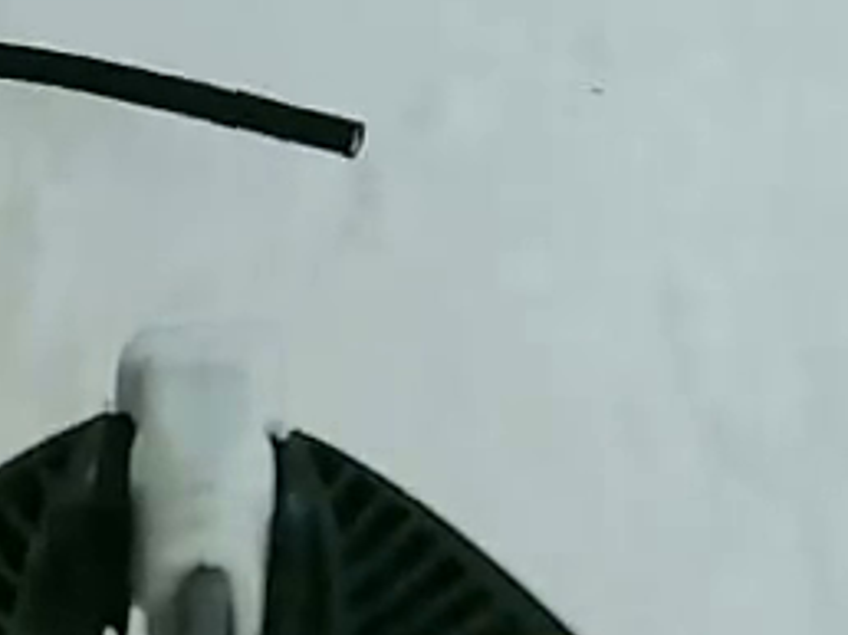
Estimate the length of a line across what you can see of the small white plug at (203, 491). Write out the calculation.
Real size ≈ 1.2 cm
Edge pixels: (131, 498), (275, 485)
Size in pixels = √((275 − 131)² + (498 − 485)²) = 145 px
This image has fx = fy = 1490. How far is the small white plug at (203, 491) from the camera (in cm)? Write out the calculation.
Distance from the camera = focal length × real size ÷ size in pixels = 1490 × 1.2 ÷ 145 = 12.3 cm
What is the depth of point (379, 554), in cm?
11.6
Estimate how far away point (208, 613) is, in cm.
11.7
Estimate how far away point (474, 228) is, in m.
0.26
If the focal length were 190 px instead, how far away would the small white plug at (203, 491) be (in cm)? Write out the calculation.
Distance from the camera = focal length × real size ÷ size in pixels = 190 × 1.2 ÷ 145 = 1.6 cm
